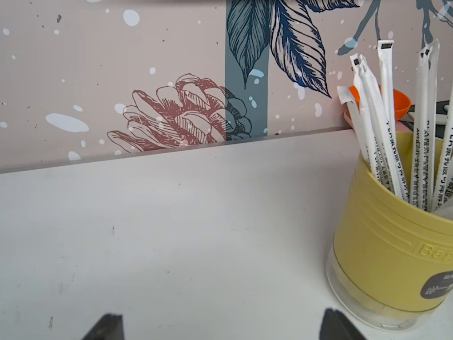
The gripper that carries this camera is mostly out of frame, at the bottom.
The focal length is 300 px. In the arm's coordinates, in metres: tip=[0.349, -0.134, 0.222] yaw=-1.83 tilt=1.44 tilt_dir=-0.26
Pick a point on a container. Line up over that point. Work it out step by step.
Container: at (402, 258)
Where the gripper would land: below the picture
Offset right in the picture: about 0.146 m
Offset up in the picture: about 0.103 m
Picture right, in the arm's axes = (cos(yaw), sin(yaw)) = (cos(-1.83), sin(-1.83)) = (-0.256, -0.967)
Picture up, in the arm's axes = (-sin(yaw), cos(yaw)) = (0.967, -0.256)
Move = offset right * picture right + offset up * picture up = 0.146 * (-0.256, -0.967) + 0.103 * (0.967, -0.256) = (0.062, -0.168) m
Goal = tip + move = (0.349, -0.134) + (0.062, -0.168) = (0.411, -0.302) m
Length of the move = sqrt(0.062^2 + (-0.168)^2) = 0.179 m
Lined up before moving (within 0.02 m)? 0.179 >= 0.02, so no
